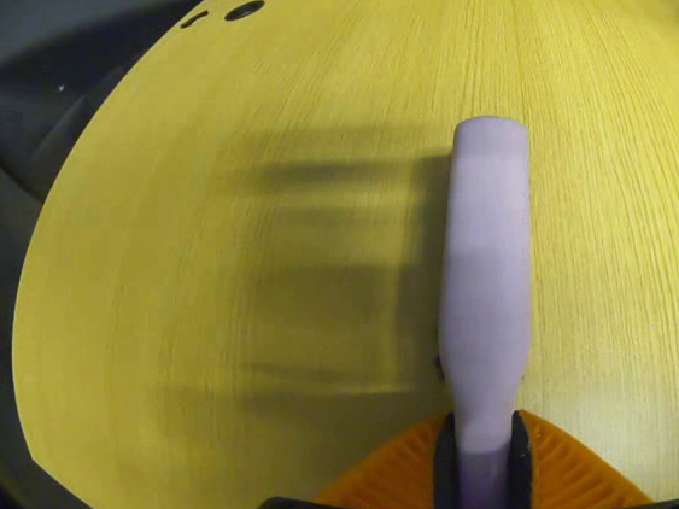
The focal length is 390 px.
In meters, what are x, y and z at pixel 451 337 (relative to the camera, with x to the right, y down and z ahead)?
(0.037, 0.032, 0.125)

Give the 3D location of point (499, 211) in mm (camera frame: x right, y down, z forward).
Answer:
(59, -18, 134)

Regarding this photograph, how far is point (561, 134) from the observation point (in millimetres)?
216

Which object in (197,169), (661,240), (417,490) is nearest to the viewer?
(417,490)

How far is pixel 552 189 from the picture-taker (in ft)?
0.665

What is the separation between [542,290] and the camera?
0.182 meters

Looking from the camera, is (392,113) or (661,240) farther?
(392,113)

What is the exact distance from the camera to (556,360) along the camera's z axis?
0.166m

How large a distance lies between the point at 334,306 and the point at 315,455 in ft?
0.313

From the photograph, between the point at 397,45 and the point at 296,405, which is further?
the point at 397,45

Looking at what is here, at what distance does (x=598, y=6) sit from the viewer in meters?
0.265

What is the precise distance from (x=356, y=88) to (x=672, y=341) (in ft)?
0.988

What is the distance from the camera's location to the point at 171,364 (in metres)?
0.237

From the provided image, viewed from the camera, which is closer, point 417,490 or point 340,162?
point 417,490

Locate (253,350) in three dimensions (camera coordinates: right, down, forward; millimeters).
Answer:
(-54, 63, 222)

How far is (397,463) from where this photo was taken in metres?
0.103

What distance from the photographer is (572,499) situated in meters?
0.067

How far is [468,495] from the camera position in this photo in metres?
0.096

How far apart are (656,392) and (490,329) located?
123mm

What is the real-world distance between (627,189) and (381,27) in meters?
0.288

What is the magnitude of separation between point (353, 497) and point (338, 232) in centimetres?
17.3

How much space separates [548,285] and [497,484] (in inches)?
5.01

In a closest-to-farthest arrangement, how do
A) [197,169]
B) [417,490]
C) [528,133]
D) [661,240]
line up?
1. [417,490]
2. [661,240]
3. [528,133]
4. [197,169]
